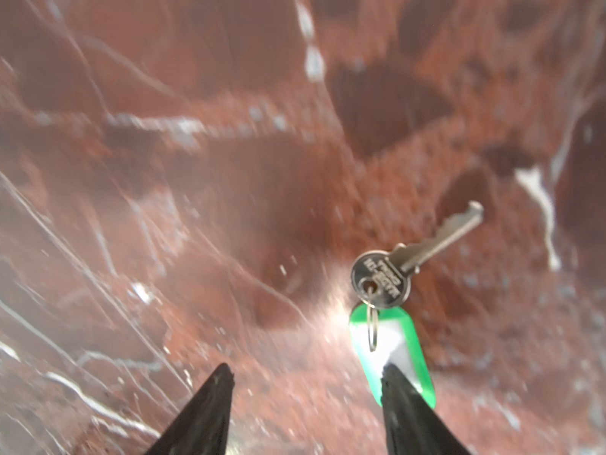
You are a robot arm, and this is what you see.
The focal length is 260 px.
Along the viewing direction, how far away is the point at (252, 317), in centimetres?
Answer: 10.7 cm
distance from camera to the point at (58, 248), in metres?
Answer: 0.134 m
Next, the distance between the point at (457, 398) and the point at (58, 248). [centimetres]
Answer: 19.3 cm
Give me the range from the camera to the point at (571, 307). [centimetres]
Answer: 6.9 cm
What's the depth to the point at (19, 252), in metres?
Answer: 0.147 m
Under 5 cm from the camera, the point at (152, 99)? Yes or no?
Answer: No
